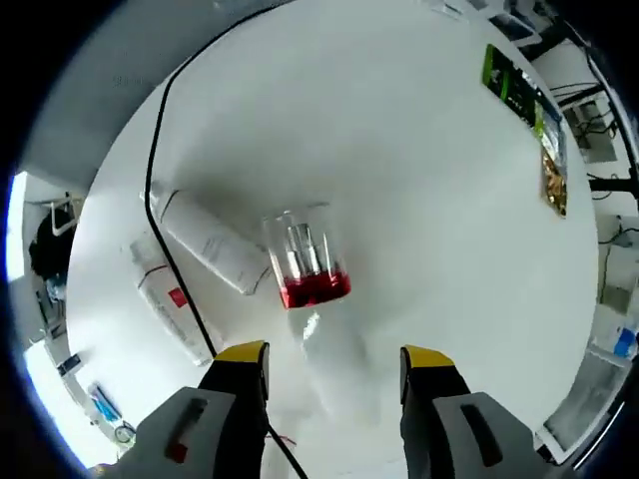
The difference in camera distance, the surface at (440, 185) minus the surface at (239, 262), is 2cm.
The distance between the lens and the surface at (190, 271) is 13cm.
The distance between the lens and the surface at (197, 192) is 13cm.
The range from the camera to the surface at (224, 186) is 13cm.
The depth at the surface at (453, 300) is 14cm.
The distance from the camera to the surface at (207, 91) comes out to 11cm.
